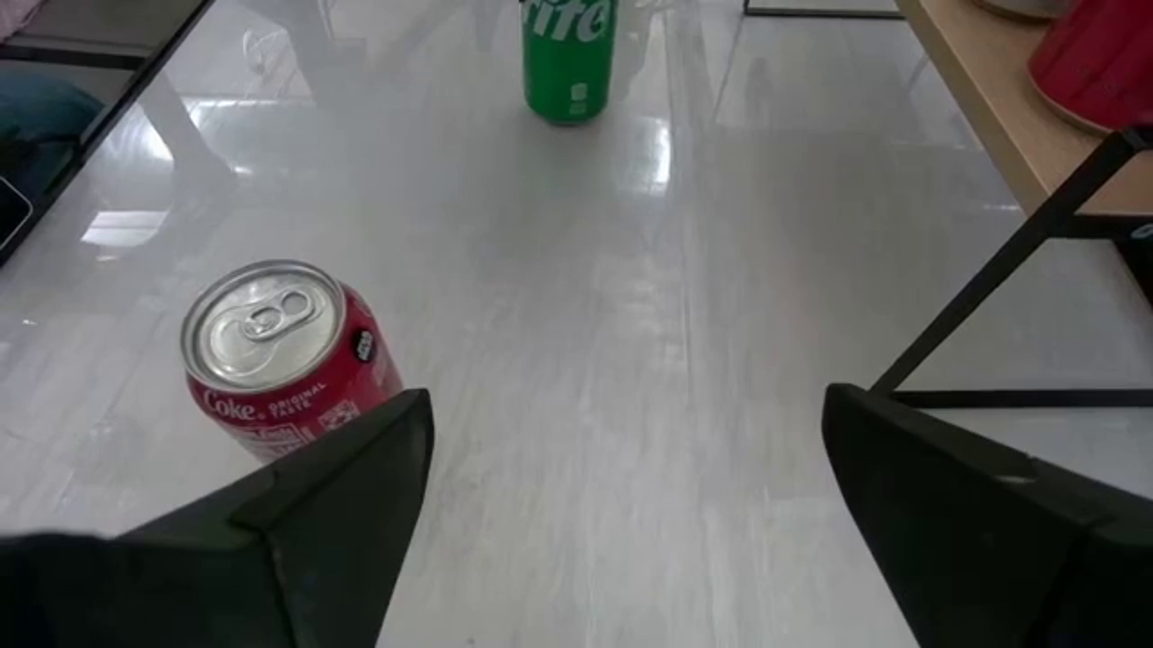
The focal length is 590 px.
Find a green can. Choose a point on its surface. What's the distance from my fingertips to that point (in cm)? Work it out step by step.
Where the fingertips would meet: at (631, 426), depth ≈ 10.9 cm
Green can: at (573, 29), depth ≈ 38.8 cm
Ahead = object depth - fingertip depth = 38.8 - 10.9 = 27.9 cm
Right of the fingertips ≈ -1.1 cm
Down from the fingertips ≈ -21.6 cm
Total distance = √(ahead² + right² + down²) = √(27.9² + (-1.1)² + (-21.6)²) = 35.3 cm
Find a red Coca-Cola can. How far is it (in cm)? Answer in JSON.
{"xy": [290, 368], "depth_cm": 19.0}
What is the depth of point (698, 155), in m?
0.442
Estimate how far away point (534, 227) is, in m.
0.397
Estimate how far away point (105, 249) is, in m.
0.376
